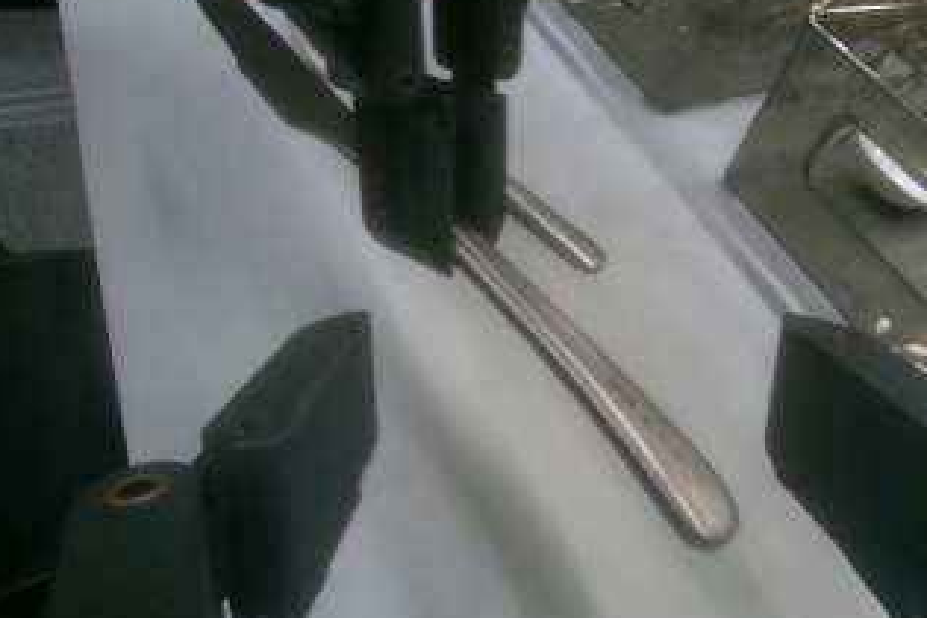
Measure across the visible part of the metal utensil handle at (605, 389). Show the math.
Real span: about 9.2 cm
Endpoints: (470, 230), (729, 535)
Span in the image = sqrt((729 - 470)^2 + (535 - 230)^2) = 400 px
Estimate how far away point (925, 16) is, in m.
0.258
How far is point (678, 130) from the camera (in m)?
0.303
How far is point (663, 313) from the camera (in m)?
0.233
